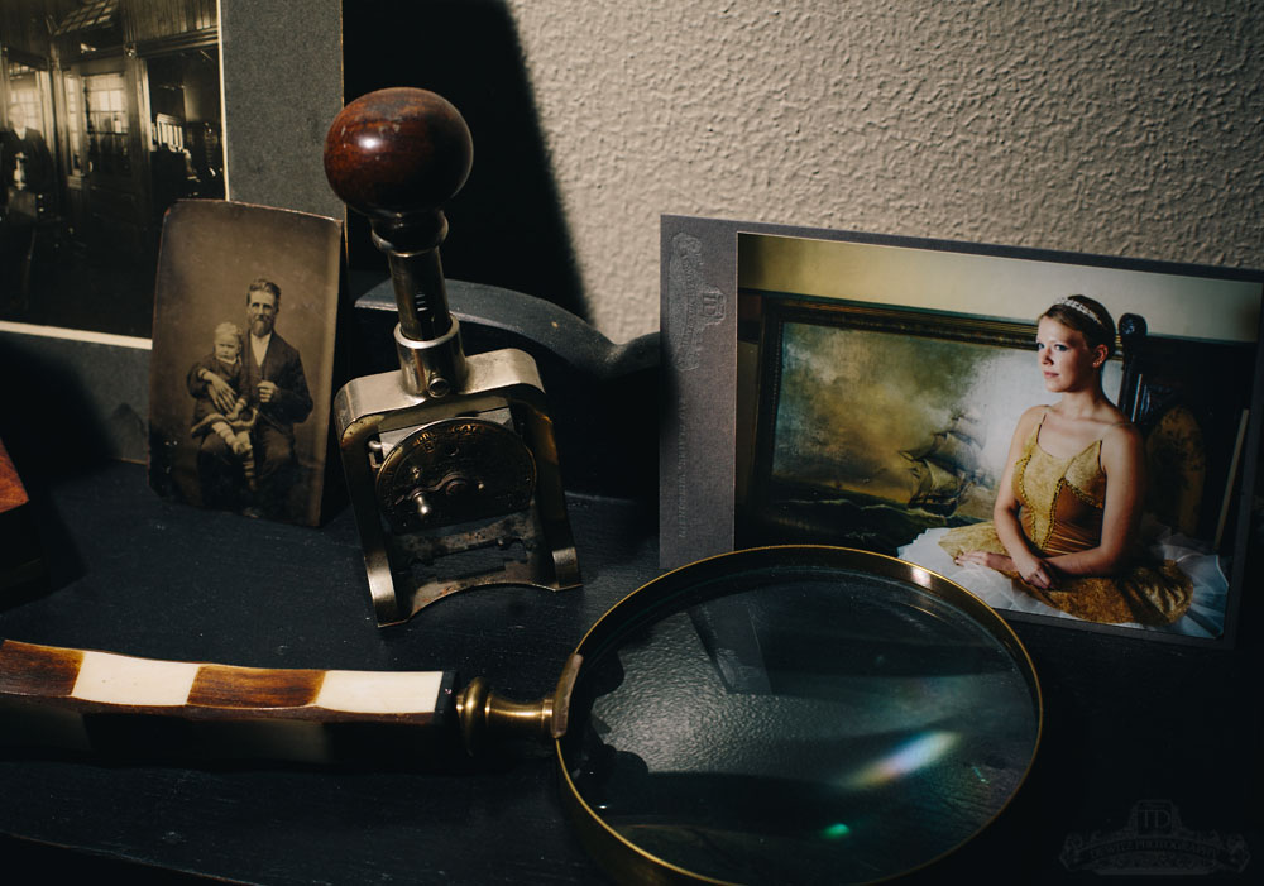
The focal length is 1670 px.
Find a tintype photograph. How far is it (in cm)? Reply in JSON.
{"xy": [243, 359], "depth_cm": 47.6}
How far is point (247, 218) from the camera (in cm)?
46.8
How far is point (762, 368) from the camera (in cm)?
44.4
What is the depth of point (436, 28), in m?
0.476
